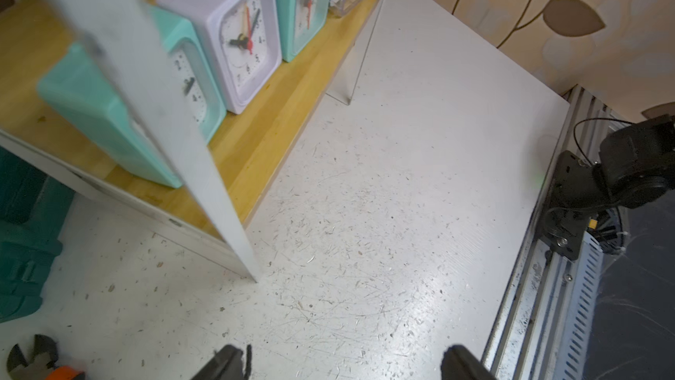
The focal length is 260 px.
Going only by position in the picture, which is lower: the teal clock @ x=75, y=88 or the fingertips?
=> The fingertips.
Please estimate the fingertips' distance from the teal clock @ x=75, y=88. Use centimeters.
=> Approximately 14.0 centimeters.
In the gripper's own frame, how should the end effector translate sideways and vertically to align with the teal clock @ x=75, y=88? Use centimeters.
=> 10.4 centimeters to the left; 8.2 centimeters up.
